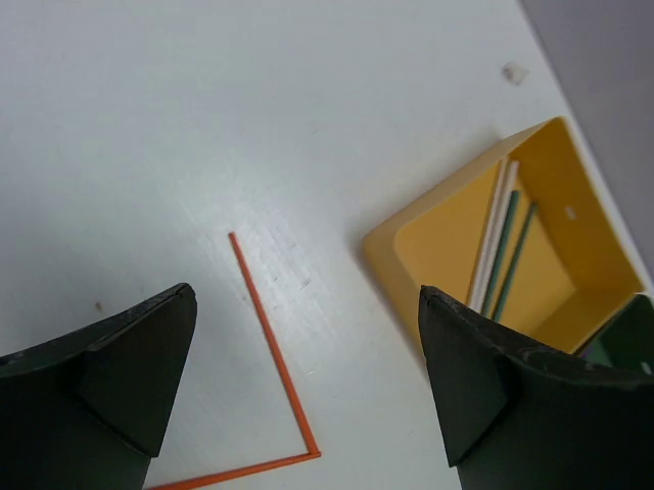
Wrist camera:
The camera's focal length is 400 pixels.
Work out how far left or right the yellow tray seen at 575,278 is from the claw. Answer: right 27.4cm
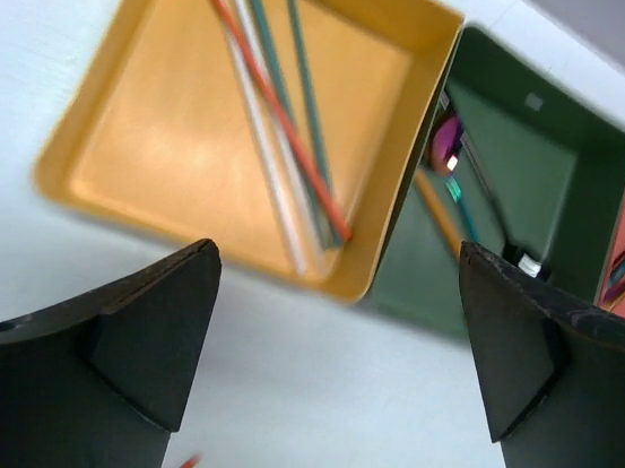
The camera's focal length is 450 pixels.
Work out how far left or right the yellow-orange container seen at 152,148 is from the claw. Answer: left 12.0cm
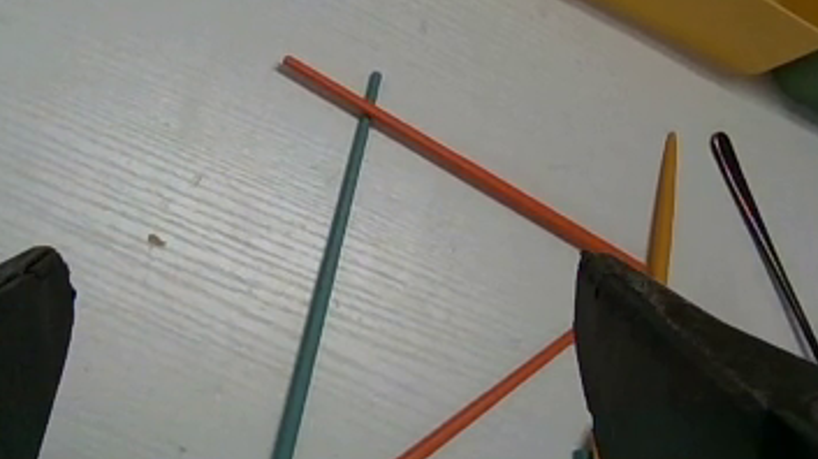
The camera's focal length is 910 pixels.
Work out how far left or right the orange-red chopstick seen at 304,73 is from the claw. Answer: left 1.6cm
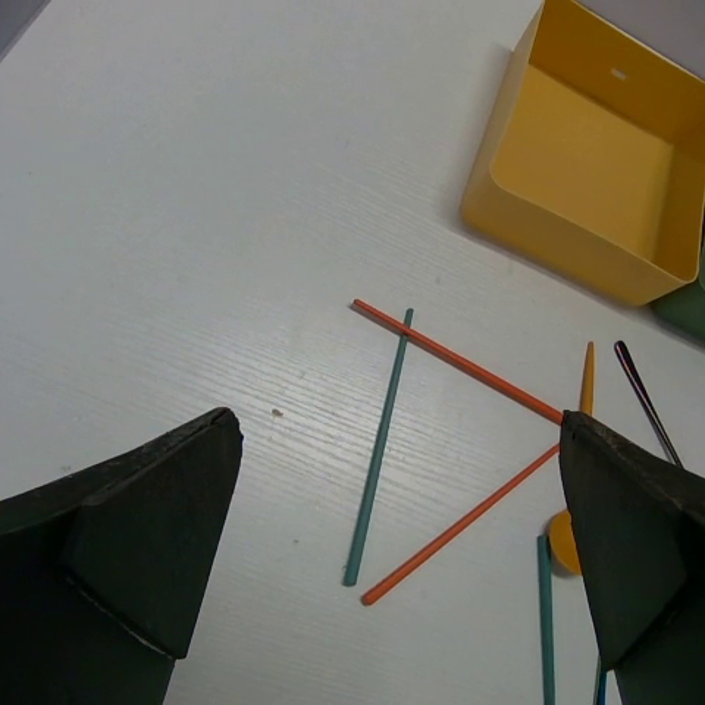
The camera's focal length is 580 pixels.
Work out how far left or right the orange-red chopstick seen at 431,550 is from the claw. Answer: right 1.3cm
